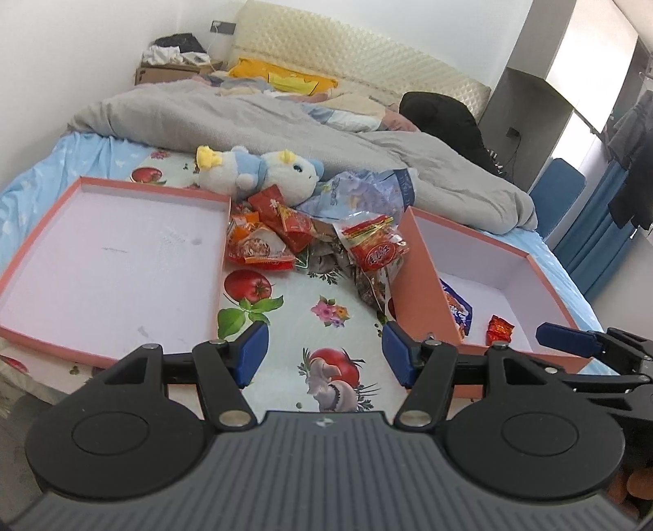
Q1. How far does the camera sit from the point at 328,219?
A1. About 59.7 centimeters.

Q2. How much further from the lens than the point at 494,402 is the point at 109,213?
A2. About 36.6 centimeters further away.

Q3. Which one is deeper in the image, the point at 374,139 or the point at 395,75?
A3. That would be the point at 395,75.

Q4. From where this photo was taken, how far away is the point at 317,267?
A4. Estimated at 51.3 centimeters.

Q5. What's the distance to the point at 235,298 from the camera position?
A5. Somewhere near 40.1 centimeters.

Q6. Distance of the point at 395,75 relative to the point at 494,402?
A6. Around 215.5 centimeters.

